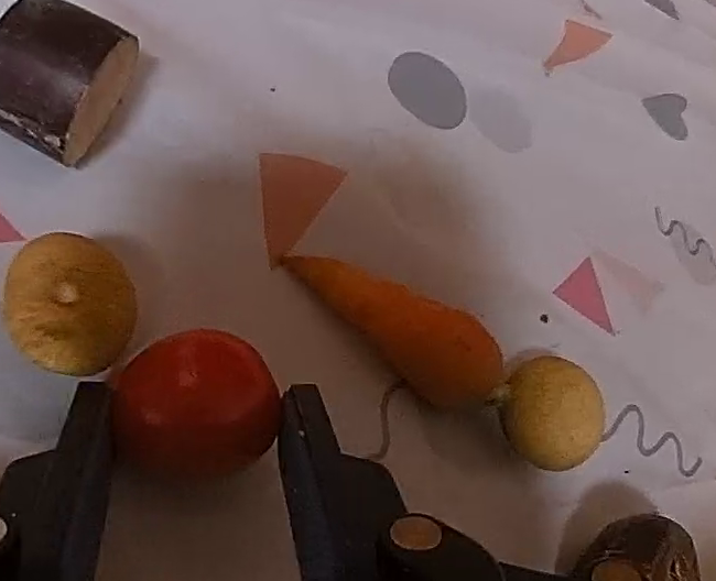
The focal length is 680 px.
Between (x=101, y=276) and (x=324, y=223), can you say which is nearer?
(x=101, y=276)

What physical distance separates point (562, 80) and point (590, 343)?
0.119 metres

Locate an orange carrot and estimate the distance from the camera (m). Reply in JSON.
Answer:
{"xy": [404, 327], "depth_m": 0.155}

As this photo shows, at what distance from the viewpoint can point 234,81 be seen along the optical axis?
182 mm

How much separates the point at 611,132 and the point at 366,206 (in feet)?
0.457

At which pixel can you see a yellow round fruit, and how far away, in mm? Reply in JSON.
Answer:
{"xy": [71, 302], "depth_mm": 110}

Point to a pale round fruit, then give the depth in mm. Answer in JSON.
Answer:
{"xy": [555, 412], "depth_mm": 156}

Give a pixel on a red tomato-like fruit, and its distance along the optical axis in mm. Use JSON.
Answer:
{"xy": [195, 393], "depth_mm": 108}

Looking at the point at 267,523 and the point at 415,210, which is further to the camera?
the point at 415,210

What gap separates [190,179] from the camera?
0.160 metres

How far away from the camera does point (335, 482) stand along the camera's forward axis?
0.311 ft

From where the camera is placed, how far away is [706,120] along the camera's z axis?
0.301 metres

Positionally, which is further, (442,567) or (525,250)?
(525,250)

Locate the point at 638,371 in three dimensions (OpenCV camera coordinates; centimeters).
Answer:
(9.1, 2.7, 20.2)

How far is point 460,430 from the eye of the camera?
0.529ft

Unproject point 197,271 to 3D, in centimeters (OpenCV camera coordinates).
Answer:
(-3.6, -0.4, 15.0)

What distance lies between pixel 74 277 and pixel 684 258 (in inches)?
8.97

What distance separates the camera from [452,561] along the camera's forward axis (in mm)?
80

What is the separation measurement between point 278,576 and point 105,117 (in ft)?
0.353

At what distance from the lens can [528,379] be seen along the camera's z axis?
161 millimetres

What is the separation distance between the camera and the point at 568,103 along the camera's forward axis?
0.259 meters
